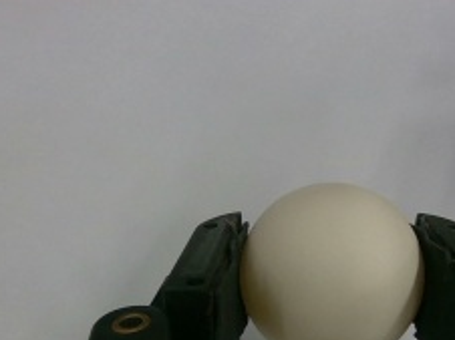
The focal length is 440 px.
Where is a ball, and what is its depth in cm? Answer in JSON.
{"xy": [331, 258], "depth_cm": 7.1}
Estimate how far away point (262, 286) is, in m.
0.08
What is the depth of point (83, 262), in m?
0.17
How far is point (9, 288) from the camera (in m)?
0.16
